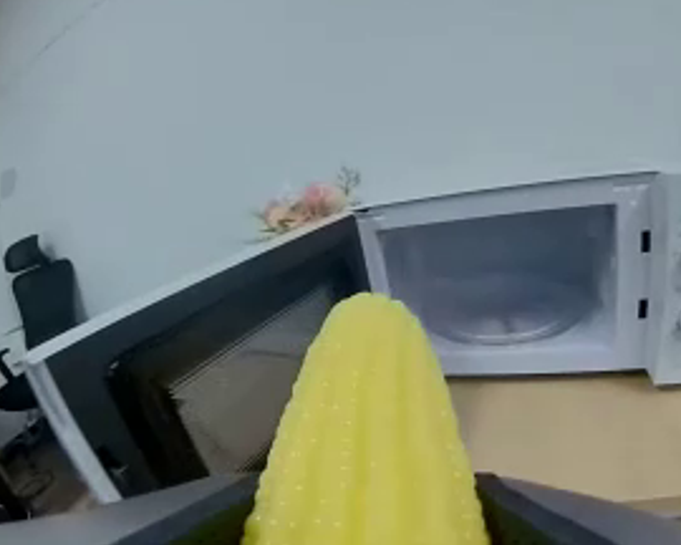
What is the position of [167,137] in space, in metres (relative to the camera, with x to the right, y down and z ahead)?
(-0.706, -0.549, 1.459)

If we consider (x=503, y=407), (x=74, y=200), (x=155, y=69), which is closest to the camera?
(x=503, y=407)

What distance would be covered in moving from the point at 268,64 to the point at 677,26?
132.1 cm

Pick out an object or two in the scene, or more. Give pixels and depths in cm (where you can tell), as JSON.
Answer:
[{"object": "yellow corn cob", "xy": [364, 452]}, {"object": "open white microwave", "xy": [535, 276], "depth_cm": 62.9}]

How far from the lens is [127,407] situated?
21.3 centimetres

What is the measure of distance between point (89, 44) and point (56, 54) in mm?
283

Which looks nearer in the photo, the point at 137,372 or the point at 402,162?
the point at 137,372

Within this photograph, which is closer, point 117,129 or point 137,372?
point 137,372

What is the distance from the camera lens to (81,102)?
5.173 feet

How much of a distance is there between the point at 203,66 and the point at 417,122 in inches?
33.06

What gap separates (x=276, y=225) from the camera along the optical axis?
0.653 m

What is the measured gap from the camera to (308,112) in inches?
48.78

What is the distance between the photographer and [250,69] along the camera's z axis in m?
1.263

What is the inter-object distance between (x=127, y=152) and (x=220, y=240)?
2.005 feet

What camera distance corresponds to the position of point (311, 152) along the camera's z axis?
1.276m

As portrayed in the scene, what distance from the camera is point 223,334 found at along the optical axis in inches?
11.43

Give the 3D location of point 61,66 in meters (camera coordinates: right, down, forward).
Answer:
(-1.399, -1.024, 1.573)

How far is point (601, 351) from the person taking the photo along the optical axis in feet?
1.277
